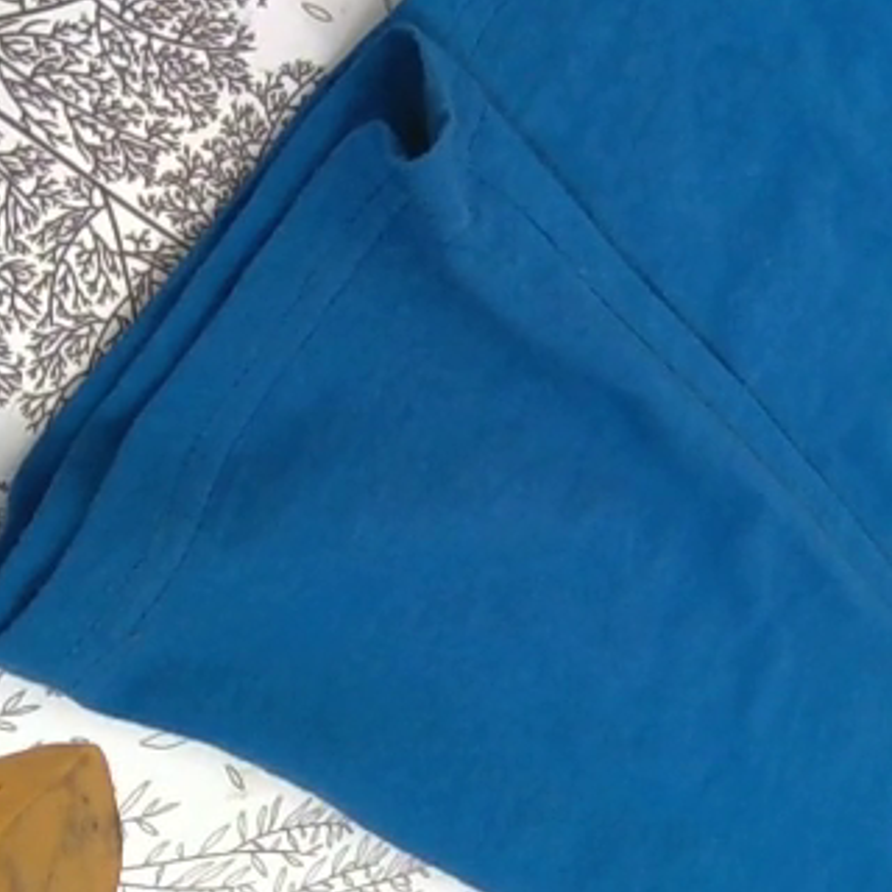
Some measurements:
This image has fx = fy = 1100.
Q1. In gripper-forward terms, how far away is the doubled hem near (196,413) from the tips? I need it in cm. Answer in JSON.
A1. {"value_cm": 9.6}

Q2. side-to-side offset of the doubled hem near (196,413) from fingertips
I need it in cm. Answer in JSON. Use signs: + is right.
A2. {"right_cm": -5.3}

